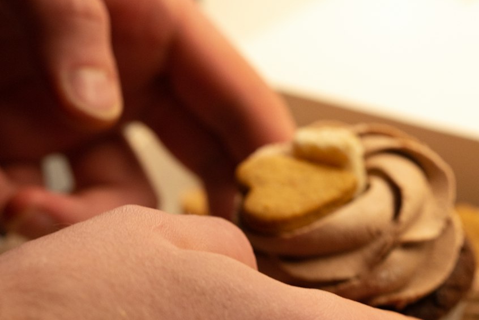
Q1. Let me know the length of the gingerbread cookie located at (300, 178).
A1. 1.4 inches

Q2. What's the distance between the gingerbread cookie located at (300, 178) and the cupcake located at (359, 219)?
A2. 0.7 inches

